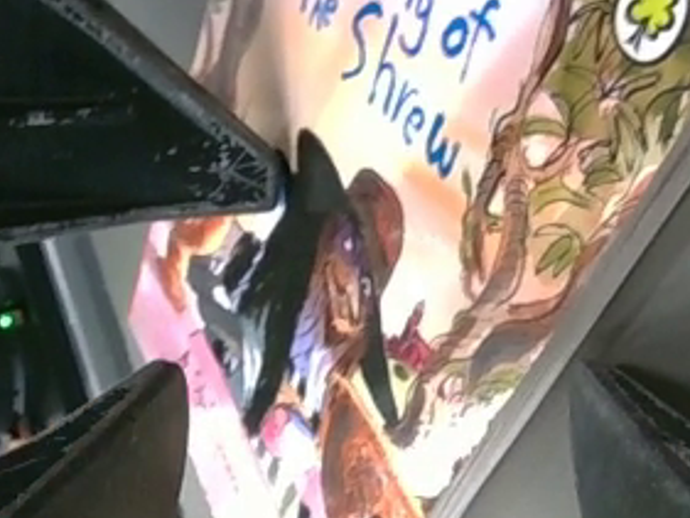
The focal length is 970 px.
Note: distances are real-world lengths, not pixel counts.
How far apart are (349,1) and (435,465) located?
84 mm

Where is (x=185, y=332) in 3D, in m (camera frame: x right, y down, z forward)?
(-0.042, 0.019, 0.259)

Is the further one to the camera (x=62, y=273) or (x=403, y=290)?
(x=62, y=273)

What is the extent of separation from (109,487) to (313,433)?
3.79 inches

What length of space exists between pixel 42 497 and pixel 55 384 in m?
0.285

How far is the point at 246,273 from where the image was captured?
0.222 meters

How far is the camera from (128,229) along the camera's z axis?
30.5cm

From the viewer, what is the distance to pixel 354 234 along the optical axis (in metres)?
0.180

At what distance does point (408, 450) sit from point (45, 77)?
0.316ft

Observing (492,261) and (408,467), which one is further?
(408,467)

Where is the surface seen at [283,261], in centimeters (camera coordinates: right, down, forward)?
(-1.3, 0.0, 20.5)

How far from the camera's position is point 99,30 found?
18.1 cm

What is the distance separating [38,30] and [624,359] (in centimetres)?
11.9

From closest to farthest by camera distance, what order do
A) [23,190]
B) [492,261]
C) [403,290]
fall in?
1. [492,261]
2. [403,290]
3. [23,190]

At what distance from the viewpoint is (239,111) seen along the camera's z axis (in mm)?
218

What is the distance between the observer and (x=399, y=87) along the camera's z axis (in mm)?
163

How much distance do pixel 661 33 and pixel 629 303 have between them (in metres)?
0.041

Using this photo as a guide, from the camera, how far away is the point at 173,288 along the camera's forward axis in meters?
0.263

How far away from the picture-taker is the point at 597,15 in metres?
0.123

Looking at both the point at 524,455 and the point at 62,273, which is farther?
the point at 62,273

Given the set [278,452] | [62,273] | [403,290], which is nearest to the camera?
[403,290]

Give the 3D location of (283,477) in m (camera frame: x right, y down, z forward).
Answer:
(-0.013, 0.048, 0.214)

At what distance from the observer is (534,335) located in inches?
5.48
